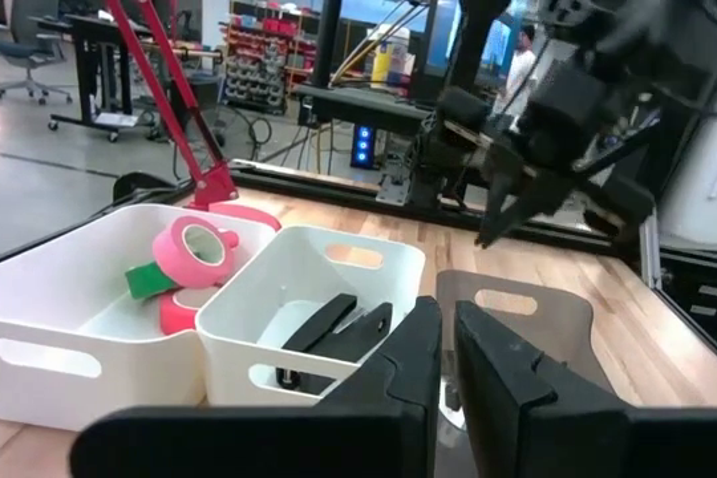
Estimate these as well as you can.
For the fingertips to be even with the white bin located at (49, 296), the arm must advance 18 cm.
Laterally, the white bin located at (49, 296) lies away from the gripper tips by 27 cm left.
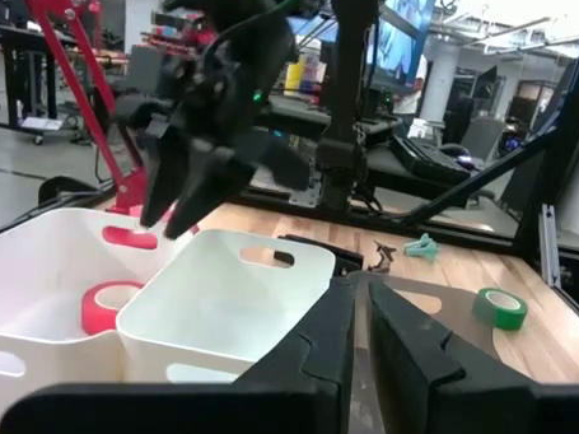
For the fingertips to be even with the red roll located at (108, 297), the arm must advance 22 cm.
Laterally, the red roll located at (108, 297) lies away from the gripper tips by 20 cm left.
